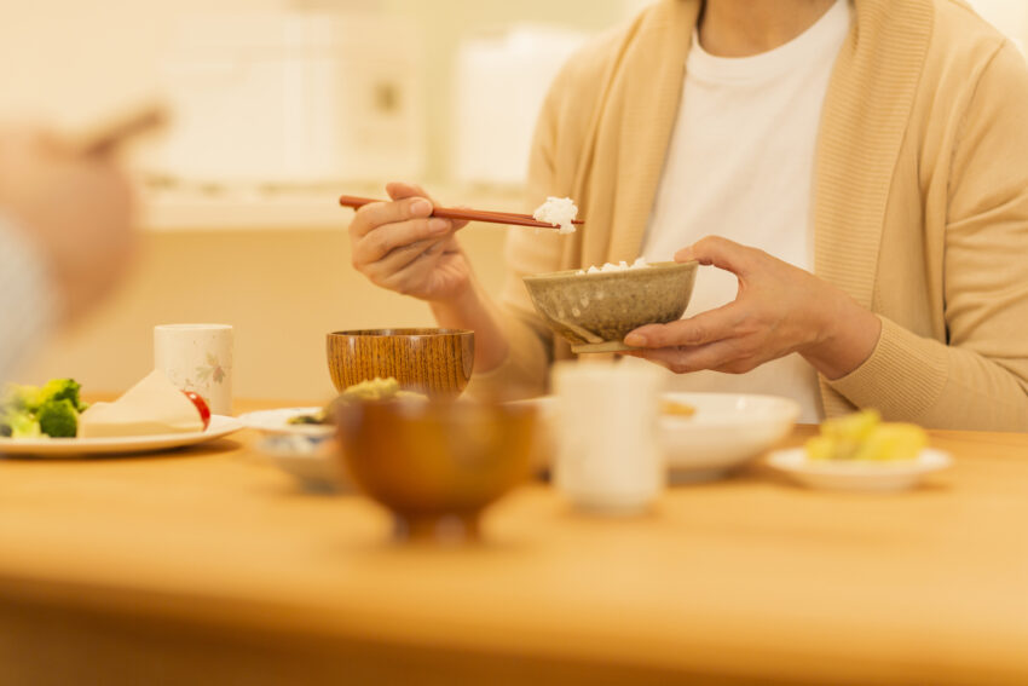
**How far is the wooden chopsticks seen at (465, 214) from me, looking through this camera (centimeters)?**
In camera coordinates, the wooden chopsticks seen at (465, 214) has a depth of 147.9 cm.

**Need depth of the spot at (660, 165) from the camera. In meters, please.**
Along the camera's viewing axis, the spot at (660, 165) is 1.805 m out.

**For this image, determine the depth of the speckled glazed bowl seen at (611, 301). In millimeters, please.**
The speckled glazed bowl seen at (611, 301) is at a depth of 1353 mm.

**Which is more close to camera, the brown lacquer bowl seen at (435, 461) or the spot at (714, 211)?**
Weighing the brown lacquer bowl seen at (435, 461) against the spot at (714, 211) for camera distance, the nearer is the brown lacquer bowl seen at (435, 461).

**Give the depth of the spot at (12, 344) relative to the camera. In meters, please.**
The spot at (12, 344) lies at roughly 0.912 m from the camera.

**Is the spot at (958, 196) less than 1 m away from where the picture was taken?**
No

